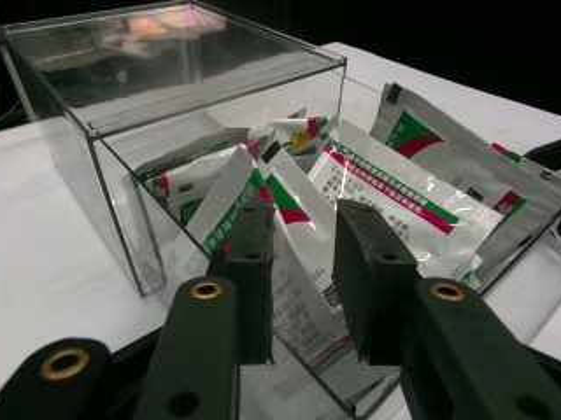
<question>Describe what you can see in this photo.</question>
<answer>A dark two-fingered gripper reaches towards a pile of shiny printed packets in a clear plastic container. The packets have green and red or pink markings, and a transparent box-like section stands beside them. Everything rests on a white surface, with a dark background behind.</answer>
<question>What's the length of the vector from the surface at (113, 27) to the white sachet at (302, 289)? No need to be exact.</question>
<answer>Around 287 millimeters.</answer>
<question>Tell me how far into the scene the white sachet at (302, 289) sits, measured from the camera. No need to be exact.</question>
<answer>Around 95 millimeters.</answer>
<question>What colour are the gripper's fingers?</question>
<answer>Black or dark grey</answer>
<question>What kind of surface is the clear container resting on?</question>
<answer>A white tabletop</answer>
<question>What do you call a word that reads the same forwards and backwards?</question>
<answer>A palindrome</answer>
